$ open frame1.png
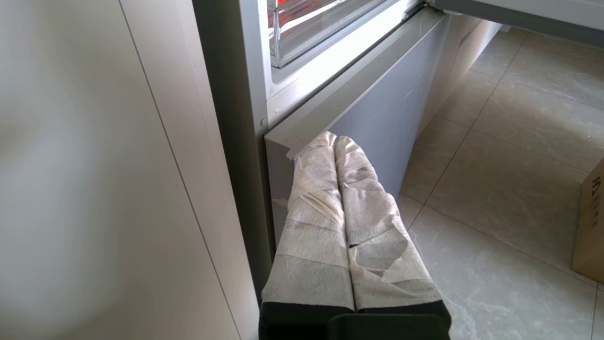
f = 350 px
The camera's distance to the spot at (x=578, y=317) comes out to 112.8 cm.
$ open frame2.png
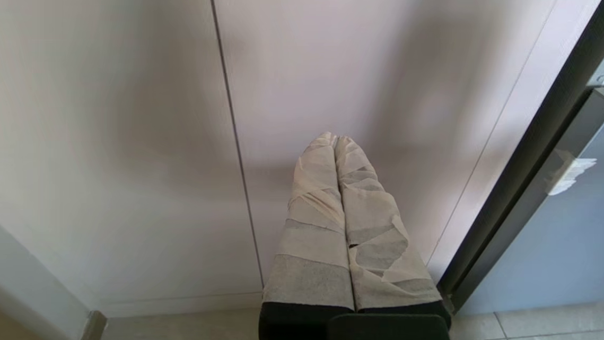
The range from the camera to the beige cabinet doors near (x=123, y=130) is 56.4 cm.
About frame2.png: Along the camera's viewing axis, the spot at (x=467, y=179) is 73.7 cm out.
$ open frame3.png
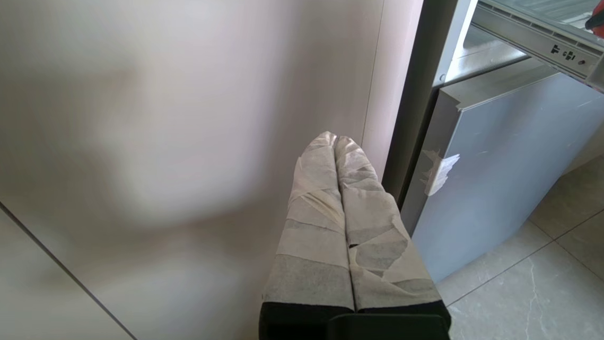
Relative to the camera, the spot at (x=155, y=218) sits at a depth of 48.3 cm.
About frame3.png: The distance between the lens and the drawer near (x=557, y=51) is 43.7 cm.
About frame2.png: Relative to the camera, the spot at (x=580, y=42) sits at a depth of 54.3 cm.
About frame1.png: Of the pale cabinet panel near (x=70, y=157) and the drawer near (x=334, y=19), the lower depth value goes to the pale cabinet panel.
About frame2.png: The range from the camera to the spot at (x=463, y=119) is 60.8 cm.
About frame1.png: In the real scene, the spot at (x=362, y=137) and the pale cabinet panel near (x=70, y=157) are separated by 44.9 cm, point to point.
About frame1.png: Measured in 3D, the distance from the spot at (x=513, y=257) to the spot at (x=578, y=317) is 24.7 cm.
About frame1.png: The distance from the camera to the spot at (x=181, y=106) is 36.7 cm.
